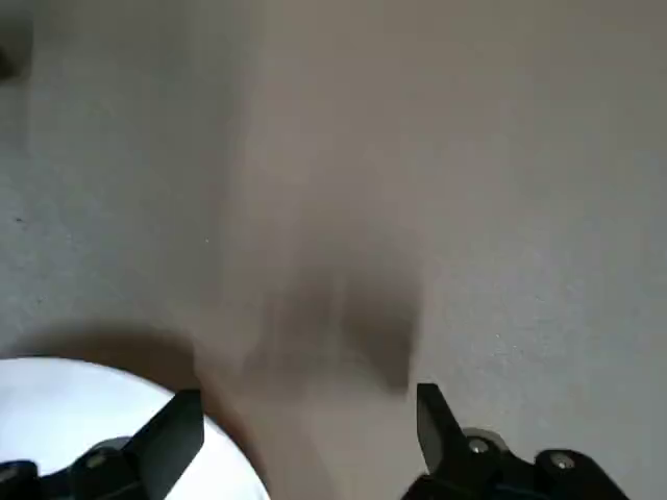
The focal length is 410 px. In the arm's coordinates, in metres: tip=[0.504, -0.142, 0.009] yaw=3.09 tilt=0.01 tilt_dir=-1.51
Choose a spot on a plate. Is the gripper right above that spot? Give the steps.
Plate: at (74, 417)
Where the gripper would land: (313, 384)
Offset right in the image ≈ -0.094 m
Offset up in the image ≈ -0.009 m
Image right, in the arm's axes = (cos(yaw), sin(yaw)) = (cos(3.09), sin(3.09)) = (-0.999, 0.052)
Image up, in the arm's axes = (-sin(yaw), cos(yaw)) = (-0.052, -0.999)
Move = offset right × image right + offset up × image up = -0.094 × (-0.999, 0.052) + (-0.009) × (-0.052, -0.999) = (0.094, 0.004) m
Target = tip + move = (0.504, -0.142) + (0.094, 0.004) = (0.598, -0.138) m
Distance to move = √(0.094² + 0.004²) = 0.094 m
Lined up (within 0.02 m)? 0.094 ≥ 0.02, so no
